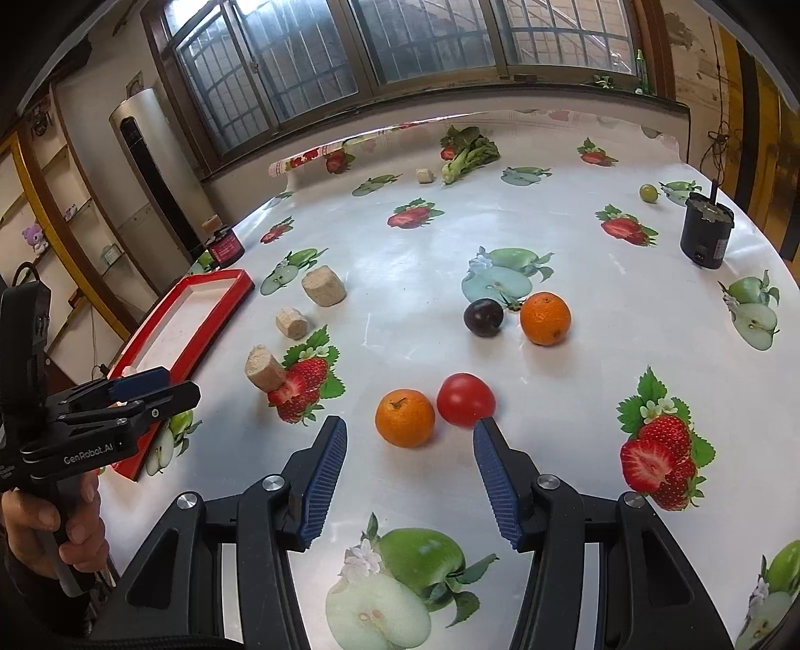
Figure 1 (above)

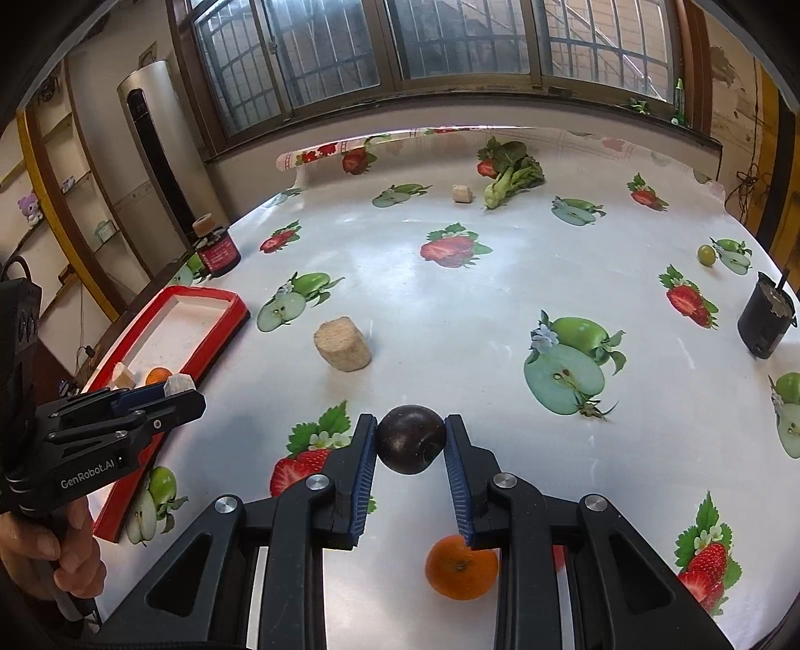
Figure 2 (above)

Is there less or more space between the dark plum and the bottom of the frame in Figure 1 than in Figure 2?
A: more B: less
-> A: more
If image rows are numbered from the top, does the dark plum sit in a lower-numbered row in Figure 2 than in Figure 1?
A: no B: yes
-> A: no
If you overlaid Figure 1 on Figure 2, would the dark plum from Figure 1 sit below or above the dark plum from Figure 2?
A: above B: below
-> A: above
